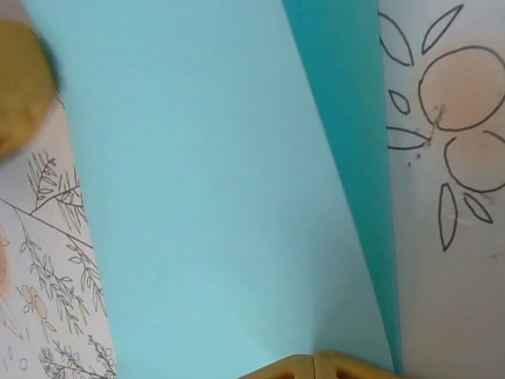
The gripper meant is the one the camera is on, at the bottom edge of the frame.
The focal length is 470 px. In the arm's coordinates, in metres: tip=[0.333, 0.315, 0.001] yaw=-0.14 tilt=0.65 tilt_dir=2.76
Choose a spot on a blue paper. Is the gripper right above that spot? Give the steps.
Blue paper: at (234, 272)
Going straight down, the gripper lands at: (319, 375)
Gap right in the image: about -0.021 m
Gap up in the image: about 0.018 m
Image right, in the arm's axes = (cos(yaw), sin(yaw)) = (cos(-0.14), sin(-0.14)) = (0.990, -0.140)
Image up, in the arm's axes = (-sin(yaw), cos(yaw)) = (0.140, 0.990)
Move = gap right * image right + gap up * image up = -0.021 * (0.990, -0.140) + 0.018 * (0.140, 0.990) = (-0.018, 0.021) m
Goal = tip + move = (0.333, 0.315) + (-0.018, 0.021) = (0.315, 0.336) m
Length of the move = sqrt((-0.018)^2 + 0.021^2) = 0.028 m
Lined up (within 0.02 m)? 0.028 >= 0.02, so no
